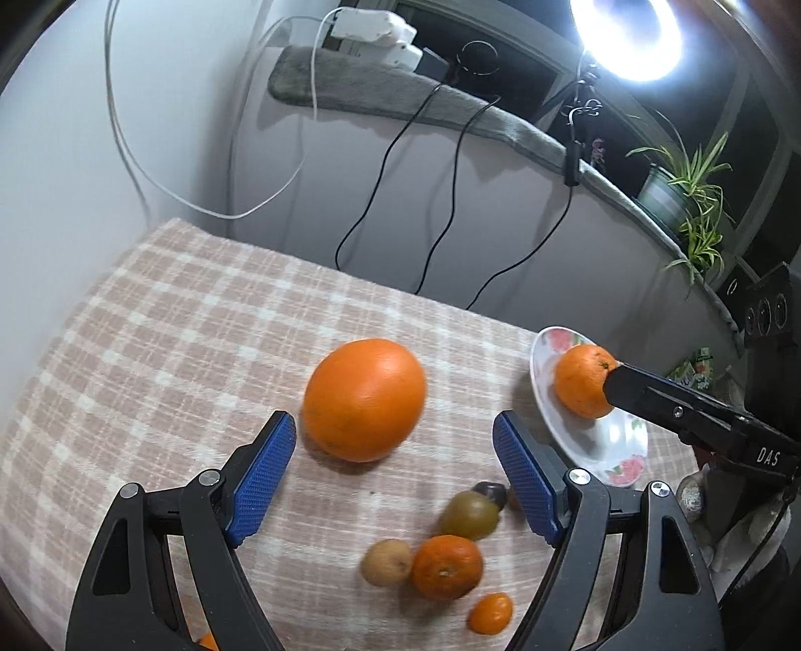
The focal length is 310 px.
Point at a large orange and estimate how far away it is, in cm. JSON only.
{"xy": [365, 394], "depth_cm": 14.3}
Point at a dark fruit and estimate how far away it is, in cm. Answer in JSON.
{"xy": [496, 491], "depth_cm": 16.8}
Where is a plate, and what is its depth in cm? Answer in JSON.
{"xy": [610, 446], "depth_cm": 23.8}
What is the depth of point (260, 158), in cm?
35.6
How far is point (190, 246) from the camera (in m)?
0.232
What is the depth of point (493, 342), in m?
0.292
